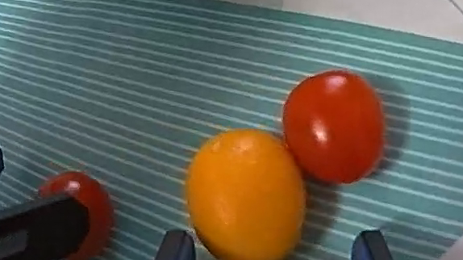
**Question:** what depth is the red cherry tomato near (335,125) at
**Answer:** 12.4 centimetres

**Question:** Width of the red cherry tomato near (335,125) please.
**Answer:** 2.6 centimetres

